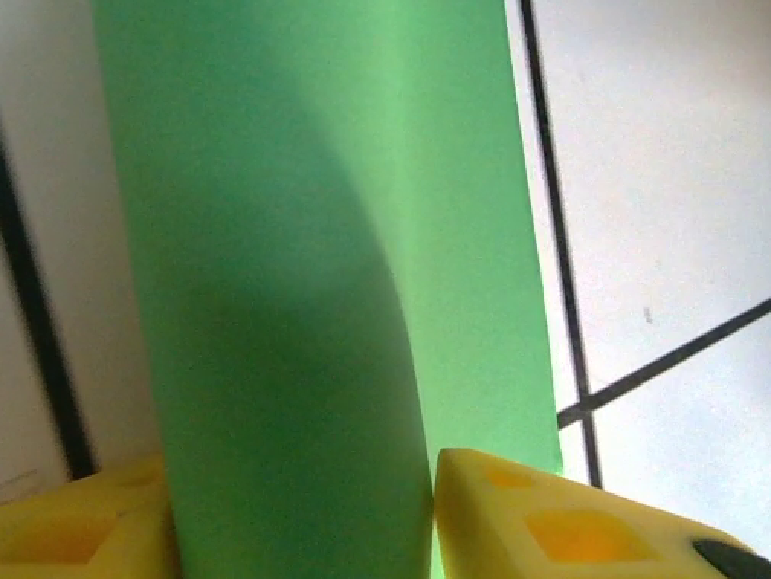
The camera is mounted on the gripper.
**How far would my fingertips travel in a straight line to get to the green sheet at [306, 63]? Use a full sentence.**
From the end effector fingertips to the green sheet at [306, 63] it is 0.064 m.

